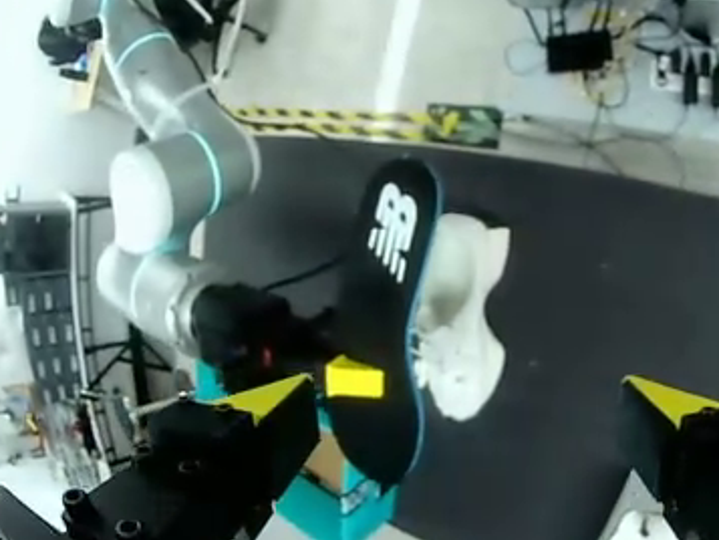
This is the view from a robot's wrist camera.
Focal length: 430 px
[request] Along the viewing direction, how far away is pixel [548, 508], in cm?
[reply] Maybe 54.6 centimetres.
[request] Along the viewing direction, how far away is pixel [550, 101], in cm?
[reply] Maybe 107.0 centimetres.
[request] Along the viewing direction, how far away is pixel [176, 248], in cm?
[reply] Maybe 42.8 centimetres.
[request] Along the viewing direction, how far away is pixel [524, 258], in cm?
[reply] Maybe 53.6 centimetres.
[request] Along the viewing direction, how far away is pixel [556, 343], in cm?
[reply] Maybe 51.9 centimetres.
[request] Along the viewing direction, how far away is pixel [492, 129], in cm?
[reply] Maybe 129.4 centimetres.
